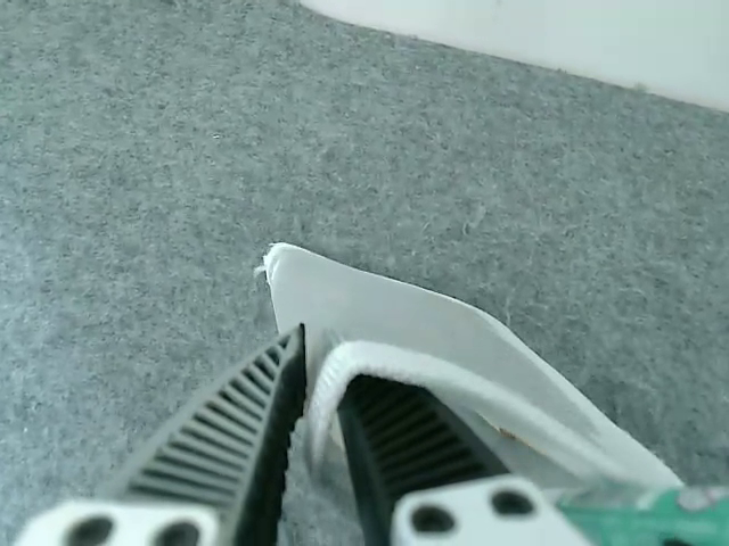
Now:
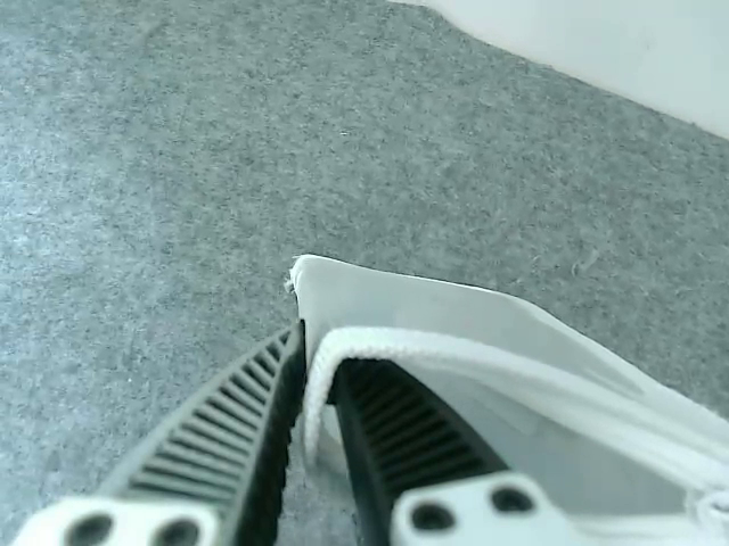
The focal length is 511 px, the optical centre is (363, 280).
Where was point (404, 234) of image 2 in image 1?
[294, 226]
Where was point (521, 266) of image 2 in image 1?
[413, 236]
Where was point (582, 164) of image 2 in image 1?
[459, 126]
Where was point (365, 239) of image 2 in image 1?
[254, 238]
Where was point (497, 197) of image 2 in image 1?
[381, 172]
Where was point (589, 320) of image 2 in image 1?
[487, 275]
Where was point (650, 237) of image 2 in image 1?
[533, 184]
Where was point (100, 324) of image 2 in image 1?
out of view
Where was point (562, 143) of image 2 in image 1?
[437, 109]
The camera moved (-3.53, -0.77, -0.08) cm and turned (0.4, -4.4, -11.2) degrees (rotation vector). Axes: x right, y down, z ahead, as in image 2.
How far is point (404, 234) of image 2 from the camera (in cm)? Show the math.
In image 1: (294, 226)
Lens distortion: small
Corrected for the turn = (294, 226) rotated by (-0.4, 4.4, 11.2) degrees = (345, 221)
Disparity in x = 345 - 404 = -59 px
Pixels from centre = 345 - 363 = -18 px
Depth = (focal length * move right - pixels from centre * move ahead) / disparity = (511 * (-3.53) - (-18) * (-0.08)) / (-59) = (-1803.83 - 1.44) / (-59) = -1805.27 / (-59) = 30.6 cm
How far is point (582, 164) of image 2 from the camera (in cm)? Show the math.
In image 1: (459, 126)
Lens distortion: small
Corrected for the turn = (459, 126) rotated by (-0.4, 4.4, 11.2) degrees = (528, 153)
Disparity in x = 528 - 582 = -54 px
Pixels from centre = 528 - 363 = 165 px
Depth = (focal length * move right - pixels from centre * move ahead) / disparity = (511 * (-3.53) - 165 * (-0.08)) / (-54) = (-1803.83 - (-13.2)) / (-54) = -1790.63 / (-54) = 33.2 cm
